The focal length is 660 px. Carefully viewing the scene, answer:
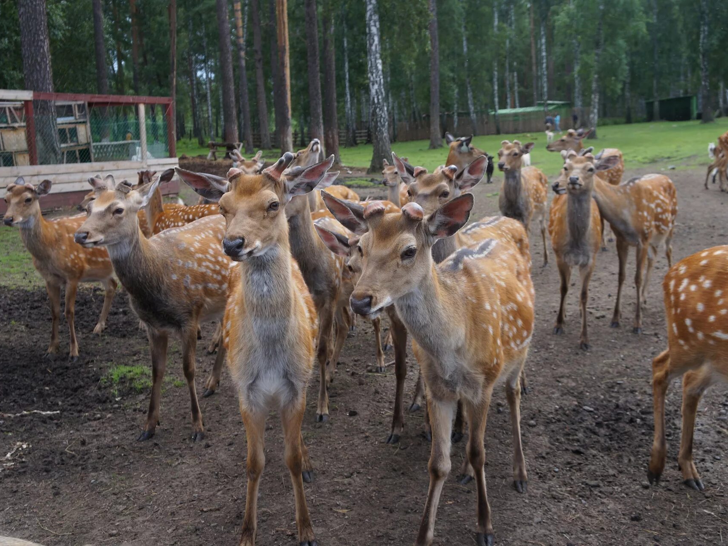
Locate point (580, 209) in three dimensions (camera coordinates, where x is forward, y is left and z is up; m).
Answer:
(6.97, -2.31, 0.67)

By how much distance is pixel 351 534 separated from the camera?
144 inches

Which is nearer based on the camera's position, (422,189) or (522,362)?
(522,362)

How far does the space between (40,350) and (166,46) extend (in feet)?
111

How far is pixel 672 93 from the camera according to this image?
166 ft

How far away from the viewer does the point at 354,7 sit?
1445 inches

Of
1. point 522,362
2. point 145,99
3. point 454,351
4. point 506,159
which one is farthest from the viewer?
point 145,99

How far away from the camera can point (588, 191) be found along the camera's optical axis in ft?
23.3

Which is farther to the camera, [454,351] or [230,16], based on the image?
[230,16]

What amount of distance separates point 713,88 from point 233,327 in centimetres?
4309

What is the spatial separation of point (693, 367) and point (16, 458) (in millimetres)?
4580

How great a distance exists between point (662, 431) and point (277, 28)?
1930cm

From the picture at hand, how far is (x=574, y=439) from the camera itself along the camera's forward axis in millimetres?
4659

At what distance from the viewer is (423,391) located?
17.1 ft

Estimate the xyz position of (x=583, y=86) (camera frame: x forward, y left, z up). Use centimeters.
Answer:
(4893, -1646, 1400)

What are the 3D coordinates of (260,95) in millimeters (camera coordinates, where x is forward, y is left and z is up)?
(33719, 5259, 9039)

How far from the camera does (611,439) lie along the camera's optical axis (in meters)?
4.65

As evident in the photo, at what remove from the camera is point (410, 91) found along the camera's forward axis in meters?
45.9

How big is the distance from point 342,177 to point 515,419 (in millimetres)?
14944

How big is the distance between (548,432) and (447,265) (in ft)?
5.34

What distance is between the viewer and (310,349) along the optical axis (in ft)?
12.9

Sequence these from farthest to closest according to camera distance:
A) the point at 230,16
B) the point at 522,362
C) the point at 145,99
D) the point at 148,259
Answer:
the point at 230,16 → the point at 145,99 → the point at 148,259 → the point at 522,362

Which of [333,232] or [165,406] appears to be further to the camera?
[165,406]
